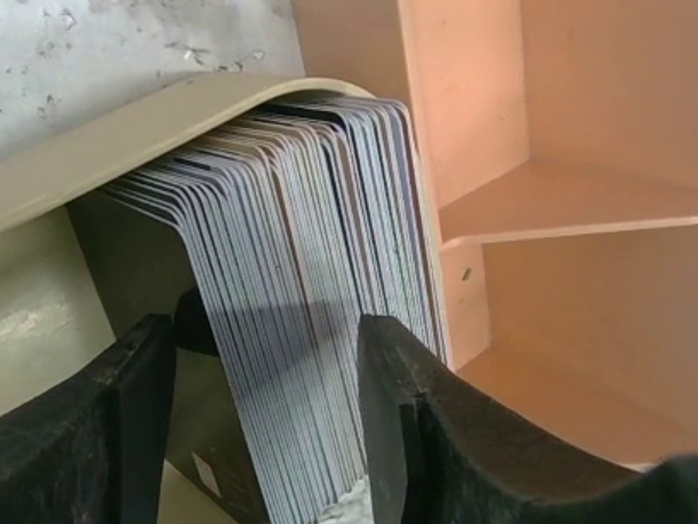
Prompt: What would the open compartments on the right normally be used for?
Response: Storing or organising things

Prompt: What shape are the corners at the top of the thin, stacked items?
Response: The corners are rounded.

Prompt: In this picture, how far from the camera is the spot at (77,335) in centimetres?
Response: It's about 17.8 cm away.

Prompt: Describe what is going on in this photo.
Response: A dark two-fingered gripper is positioned around a row of thin, card-like sheets packed together in a cream-coloured holder. To the right is an orange-brown unit with open compartments, and a worn, pale surface shows in the top left corner.

